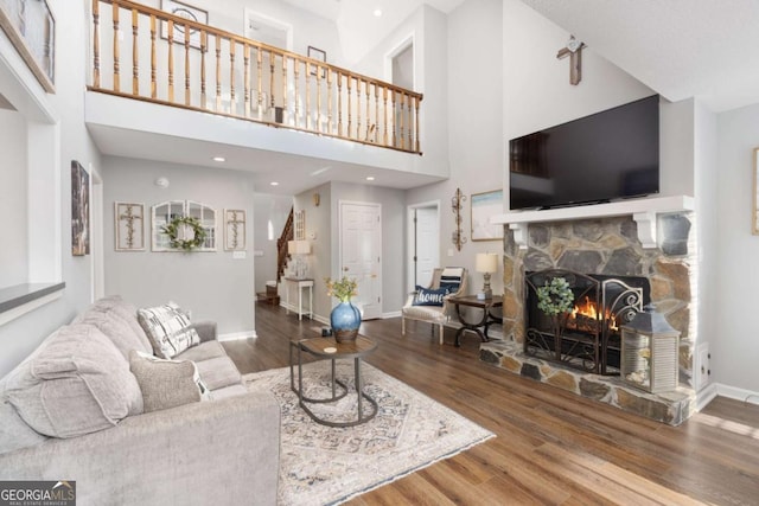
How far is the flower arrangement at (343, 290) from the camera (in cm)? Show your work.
Edges: (326, 286), (357, 286)
Physical span ≈ 26.7 cm
Apparent span = 357 - 326 = 31 px
Focal length ≈ 340 px
Distance = focal length * physical span / apparent span = 340 * 26.7 / 31 = 292.8 cm
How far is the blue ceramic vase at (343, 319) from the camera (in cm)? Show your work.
Edges: (345, 301), (345, 343)
Physical span ≈ 33.9 cm
Apparent span = 343 - 301 = 42 px
Distance = focal length * physical span / apparent span = 340 * 33.9 / 42 = 274.4 cm
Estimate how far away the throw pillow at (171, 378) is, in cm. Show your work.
Edges: (130, 370), (198, 370)
Physical span ≈ 28.7 cm
Apparent span = 198 - 130 = 68 px
Distance = focal length * physical span / apparent span = 340 * 28.7 / 68 = 143.5 cm
